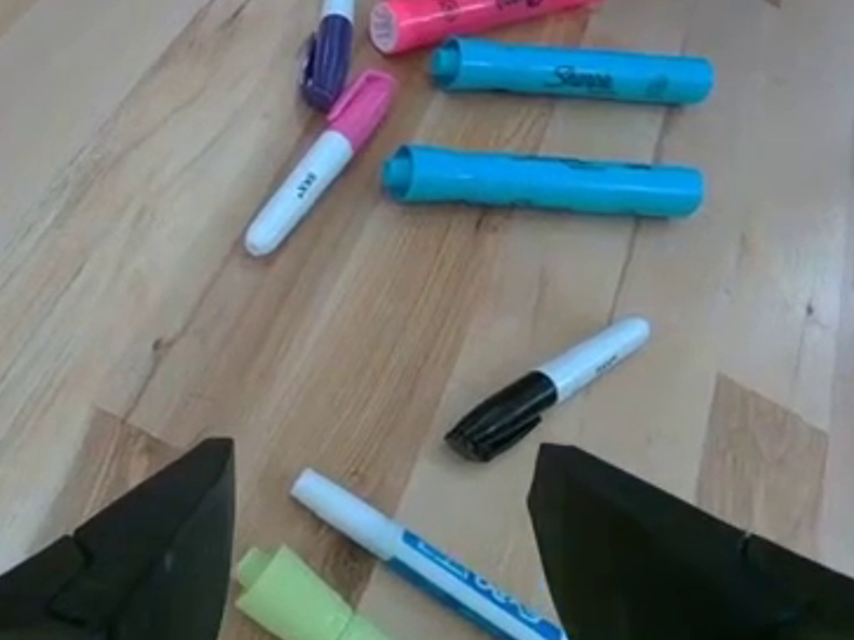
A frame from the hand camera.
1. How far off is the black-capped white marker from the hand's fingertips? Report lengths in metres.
0.118 meters
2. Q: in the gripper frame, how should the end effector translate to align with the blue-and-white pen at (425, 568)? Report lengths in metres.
Right 0.017 meters, down 0.066 meters
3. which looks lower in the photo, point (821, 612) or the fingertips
Point (821, 612)
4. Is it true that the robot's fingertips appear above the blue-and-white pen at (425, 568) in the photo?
Yes
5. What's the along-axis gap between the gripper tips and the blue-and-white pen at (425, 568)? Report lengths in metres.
0.068 meters
